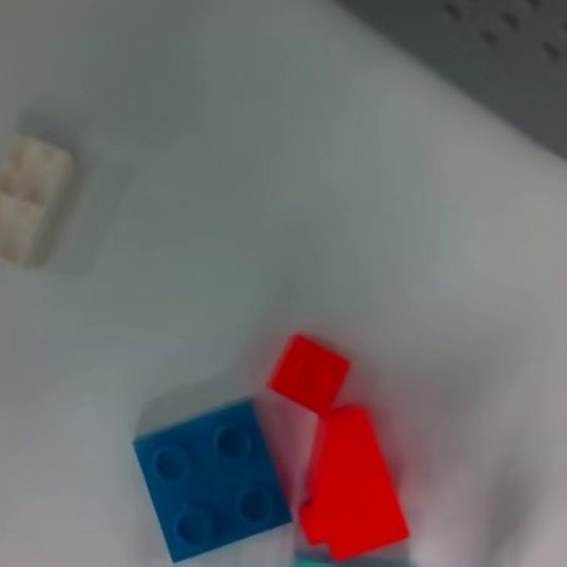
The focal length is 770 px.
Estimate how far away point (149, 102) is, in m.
0.203
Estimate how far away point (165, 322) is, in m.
0.198
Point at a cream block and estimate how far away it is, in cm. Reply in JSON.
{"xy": [26, 201], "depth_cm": 19.2}
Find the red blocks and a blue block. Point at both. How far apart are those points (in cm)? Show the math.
Red blocks: pixel (348, 483), depth ≈ 18.2 cm
Blue block: pixel (213, 478), depth ≈ 18.5 cm
Gap in the image plane ≈ 3.2 cm
Depth gap = 18.5 - 18.2 = 0.3 cm
Total distance = sqrt(gap in the image plane^2 + depth gap^2) = sqrt(3.2^2 + 0.3^2) = 3.2 cm
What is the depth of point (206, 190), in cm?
20.1
